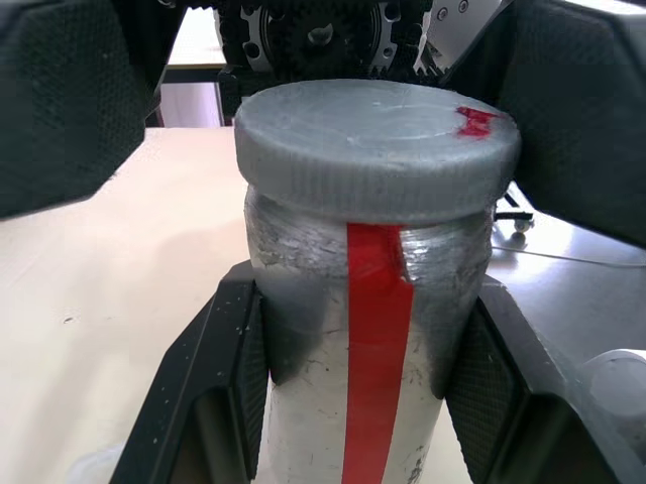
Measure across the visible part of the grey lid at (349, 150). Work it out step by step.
True size ≈ 4.2 cm
Edge pixels: (236, 145), (515, 158)
Size in pixels = √((515 - 236)² + (158 - 145)²) = 279 px
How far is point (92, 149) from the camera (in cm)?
6.3
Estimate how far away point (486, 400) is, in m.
0.065
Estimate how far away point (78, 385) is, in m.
0.244
